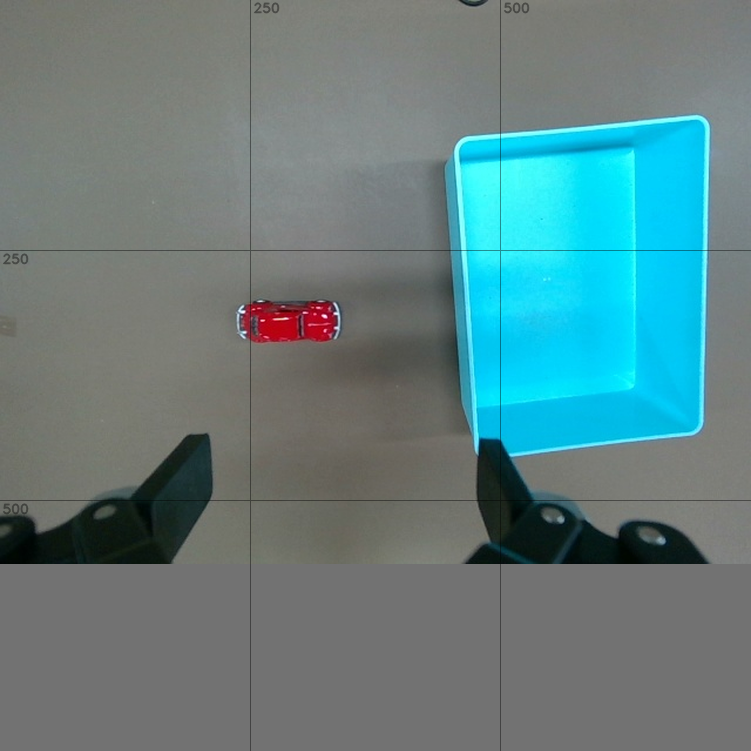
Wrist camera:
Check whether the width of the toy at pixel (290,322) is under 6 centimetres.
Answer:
Yes.
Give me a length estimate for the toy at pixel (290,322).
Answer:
Approx. 11.4 centimetres.
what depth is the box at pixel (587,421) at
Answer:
Approx. 50.4 centimetres.
